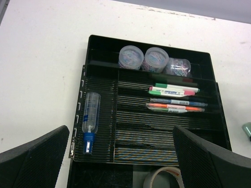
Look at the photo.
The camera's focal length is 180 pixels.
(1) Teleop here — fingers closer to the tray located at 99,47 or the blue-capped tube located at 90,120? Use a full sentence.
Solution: From the fingertips, the nearer of the tray located at 99,47 and the blue-capped tube located at 90,120 is the blue-capped tube.
